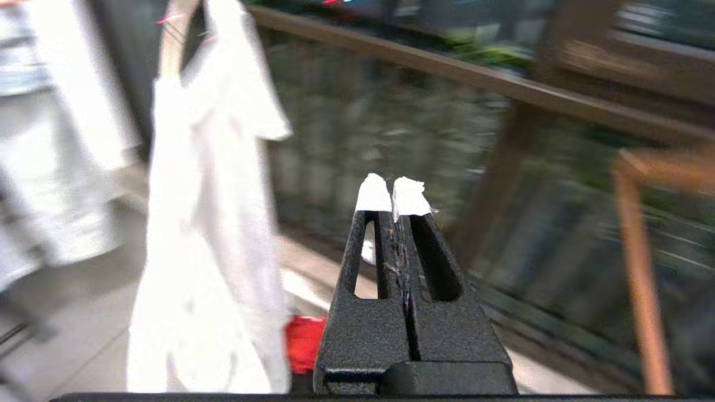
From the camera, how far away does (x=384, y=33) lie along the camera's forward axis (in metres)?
0.77

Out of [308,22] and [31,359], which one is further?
[31,359]

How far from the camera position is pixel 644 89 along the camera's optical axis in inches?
22.98

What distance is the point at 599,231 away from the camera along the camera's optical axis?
30.49 inches

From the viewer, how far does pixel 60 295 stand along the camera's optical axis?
1.48 meters

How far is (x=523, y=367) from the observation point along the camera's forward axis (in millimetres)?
1006

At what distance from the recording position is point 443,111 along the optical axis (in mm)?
800

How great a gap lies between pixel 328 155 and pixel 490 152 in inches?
18.99

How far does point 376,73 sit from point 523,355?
87.2 cm

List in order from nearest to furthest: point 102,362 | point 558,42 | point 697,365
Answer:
point 558,42 < point 697,365 < point 102,362

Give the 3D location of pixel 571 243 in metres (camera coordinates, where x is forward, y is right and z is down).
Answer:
(0.828, 0.490, 0.090)

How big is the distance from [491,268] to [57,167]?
3.891 feet

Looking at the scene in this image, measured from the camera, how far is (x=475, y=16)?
675 mm

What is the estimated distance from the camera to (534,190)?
0.80m

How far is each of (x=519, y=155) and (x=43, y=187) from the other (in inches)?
47.06

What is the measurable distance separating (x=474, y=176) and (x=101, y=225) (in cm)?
108.9

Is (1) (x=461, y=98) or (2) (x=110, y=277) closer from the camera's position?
(1) (x=461, y=98)

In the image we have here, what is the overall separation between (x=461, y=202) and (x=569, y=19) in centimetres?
46.1

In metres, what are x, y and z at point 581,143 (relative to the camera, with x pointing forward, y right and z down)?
(0.685, 0.424, -0.115)

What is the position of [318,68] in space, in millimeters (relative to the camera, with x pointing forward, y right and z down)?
(910, -102, -342)

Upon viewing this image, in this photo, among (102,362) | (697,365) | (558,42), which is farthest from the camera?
(102,362)

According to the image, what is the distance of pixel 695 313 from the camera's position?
2.533ft

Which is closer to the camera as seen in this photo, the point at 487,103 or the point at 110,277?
the point at 487,103
